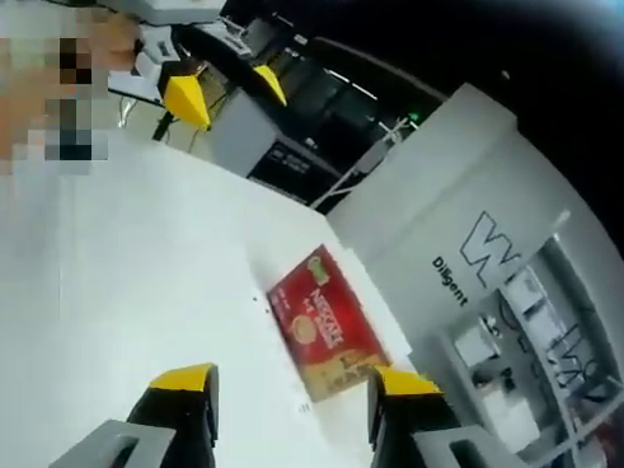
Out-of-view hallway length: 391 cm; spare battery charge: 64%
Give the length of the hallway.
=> 391 cm
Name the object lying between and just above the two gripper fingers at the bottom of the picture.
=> A red Nescafe box
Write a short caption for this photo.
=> Gripper facing a box on a white table
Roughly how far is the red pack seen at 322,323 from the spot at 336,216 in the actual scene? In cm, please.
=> roughly 247 centimeters
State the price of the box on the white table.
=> Can't tell from the photo
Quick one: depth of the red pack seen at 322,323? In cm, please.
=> roughly 44 centimeters
